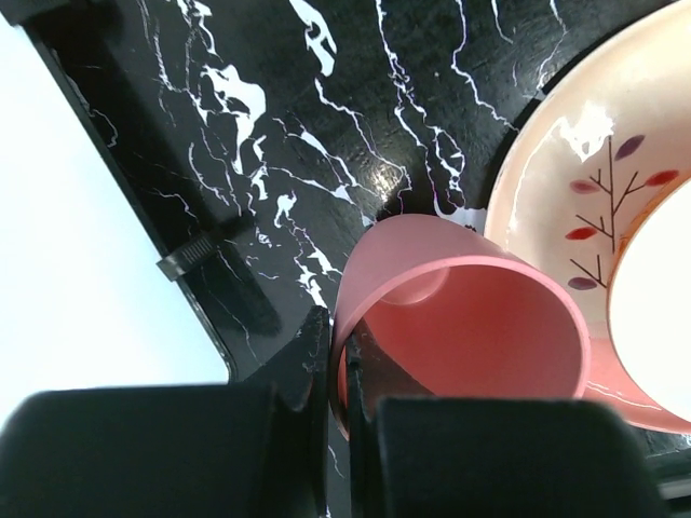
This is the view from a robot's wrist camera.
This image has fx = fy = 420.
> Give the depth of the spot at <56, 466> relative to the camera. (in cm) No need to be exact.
I'd say 3 cm.
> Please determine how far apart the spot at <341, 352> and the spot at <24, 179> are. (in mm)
~206 mm
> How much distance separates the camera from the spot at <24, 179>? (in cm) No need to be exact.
22 cm.
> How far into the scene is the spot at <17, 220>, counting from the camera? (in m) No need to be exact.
The depth is 0.21 m.
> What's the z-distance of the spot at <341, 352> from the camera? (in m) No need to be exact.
Roughly 0.11 m.
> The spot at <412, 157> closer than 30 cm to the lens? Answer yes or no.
yes
